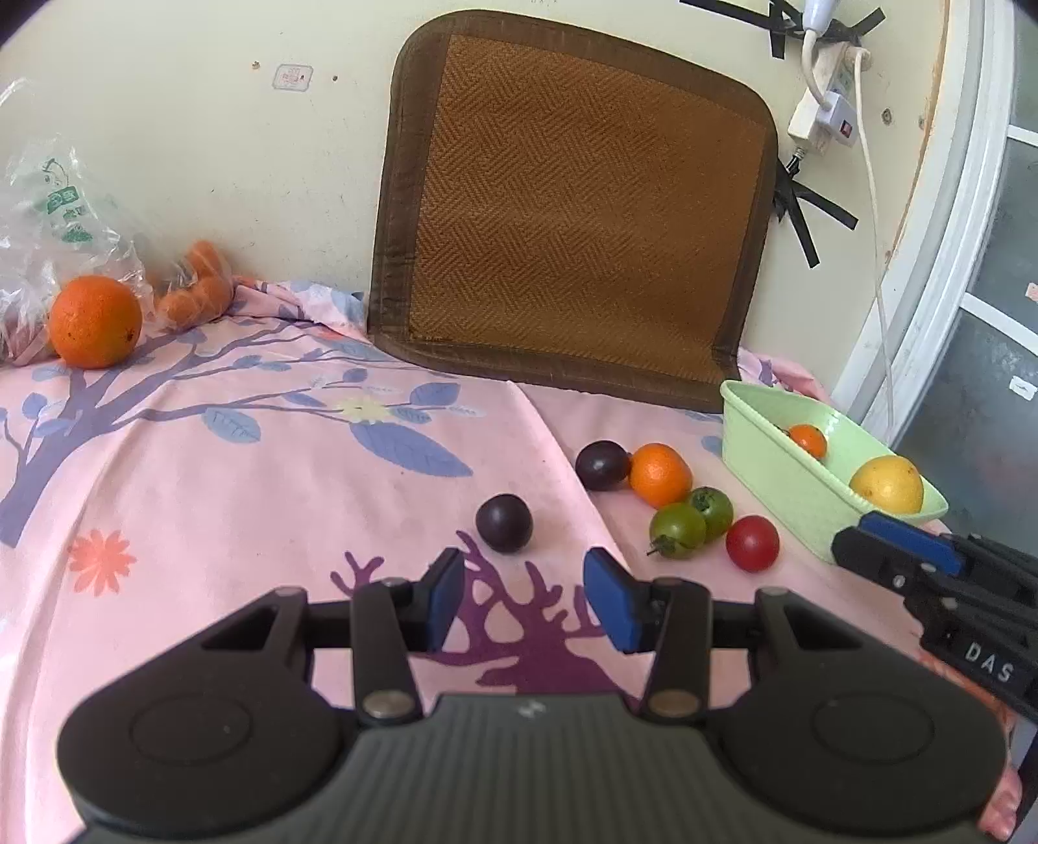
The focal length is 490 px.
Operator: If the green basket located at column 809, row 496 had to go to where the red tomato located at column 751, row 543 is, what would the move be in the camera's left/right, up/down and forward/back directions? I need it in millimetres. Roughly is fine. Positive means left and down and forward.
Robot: [+58, +18, -36]
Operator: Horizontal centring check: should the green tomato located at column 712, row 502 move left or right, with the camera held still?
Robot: left
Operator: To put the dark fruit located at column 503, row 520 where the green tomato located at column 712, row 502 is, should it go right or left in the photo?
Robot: right
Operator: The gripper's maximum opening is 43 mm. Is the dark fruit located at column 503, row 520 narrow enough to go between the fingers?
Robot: yes
